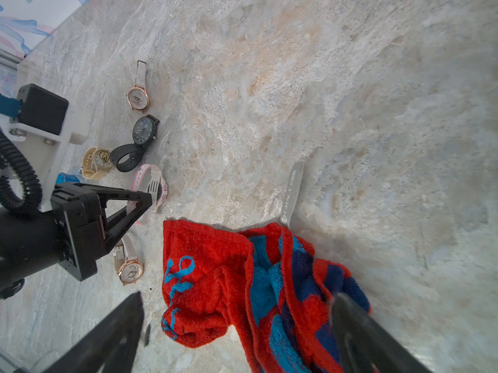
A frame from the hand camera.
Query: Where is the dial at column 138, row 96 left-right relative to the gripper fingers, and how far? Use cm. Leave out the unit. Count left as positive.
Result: 15.4
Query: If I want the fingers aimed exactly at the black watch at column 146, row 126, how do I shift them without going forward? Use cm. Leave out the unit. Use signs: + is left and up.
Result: [14.0, 2.6]
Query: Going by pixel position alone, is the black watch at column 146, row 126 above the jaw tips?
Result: yes
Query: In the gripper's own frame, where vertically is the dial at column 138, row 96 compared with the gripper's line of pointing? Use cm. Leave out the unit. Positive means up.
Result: 6.1
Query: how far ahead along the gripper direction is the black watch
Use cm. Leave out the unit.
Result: 24.1
